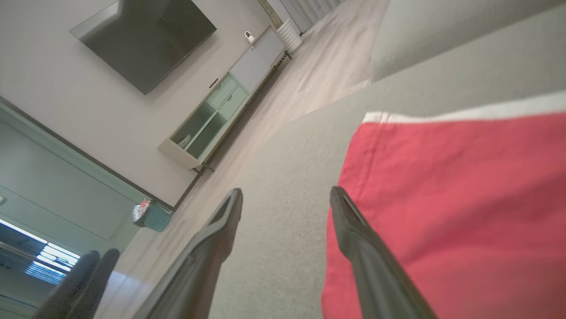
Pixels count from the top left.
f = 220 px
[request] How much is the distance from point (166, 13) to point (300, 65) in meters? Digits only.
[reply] 1.48
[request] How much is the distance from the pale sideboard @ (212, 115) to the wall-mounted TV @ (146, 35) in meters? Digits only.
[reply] 0.97
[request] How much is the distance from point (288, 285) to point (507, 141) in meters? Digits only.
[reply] 0.19
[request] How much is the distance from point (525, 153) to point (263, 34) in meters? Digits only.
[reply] 3.15
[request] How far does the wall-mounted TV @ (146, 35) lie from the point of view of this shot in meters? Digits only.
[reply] 2.04
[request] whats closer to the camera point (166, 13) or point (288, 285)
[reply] point (288, 285)
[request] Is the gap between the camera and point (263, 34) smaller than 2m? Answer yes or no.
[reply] no
